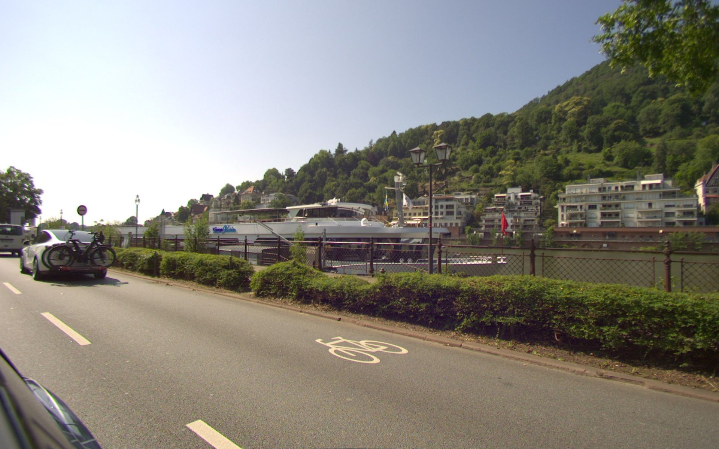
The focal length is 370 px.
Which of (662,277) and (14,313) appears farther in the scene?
(662,277)

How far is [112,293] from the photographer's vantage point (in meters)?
9.53

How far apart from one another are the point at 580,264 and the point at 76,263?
12925mm

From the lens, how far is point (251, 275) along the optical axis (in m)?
10.5

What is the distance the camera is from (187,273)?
11.8 meters

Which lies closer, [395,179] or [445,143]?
[445,143]

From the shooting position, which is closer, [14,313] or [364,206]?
[14,313]

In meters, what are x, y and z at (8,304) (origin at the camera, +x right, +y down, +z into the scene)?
(-7.11, 1.62, 7.69)

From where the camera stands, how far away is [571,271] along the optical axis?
27.6 ft

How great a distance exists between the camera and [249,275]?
1039cm

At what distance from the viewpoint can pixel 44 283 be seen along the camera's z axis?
11085mm

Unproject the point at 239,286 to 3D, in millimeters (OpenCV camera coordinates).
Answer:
(-3099, 1651, 10108)

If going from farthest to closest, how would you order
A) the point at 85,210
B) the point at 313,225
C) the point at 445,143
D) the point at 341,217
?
1. the point at 341,217
2. the point at 313,225
3. the point at 85,210
4. the point at 445,143

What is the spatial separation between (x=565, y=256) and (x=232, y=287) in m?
8.29

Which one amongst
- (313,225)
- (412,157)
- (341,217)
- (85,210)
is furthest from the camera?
(341,217)

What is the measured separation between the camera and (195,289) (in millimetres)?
10674

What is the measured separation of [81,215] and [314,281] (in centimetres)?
1976

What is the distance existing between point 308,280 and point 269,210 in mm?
26064

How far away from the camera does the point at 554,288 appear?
16.5ft

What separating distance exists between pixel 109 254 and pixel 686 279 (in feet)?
48.9

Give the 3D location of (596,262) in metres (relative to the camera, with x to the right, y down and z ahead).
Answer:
(5.29, 0.83, 8.14)

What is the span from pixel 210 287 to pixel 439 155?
7.40 metres

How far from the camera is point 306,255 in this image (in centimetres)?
1483
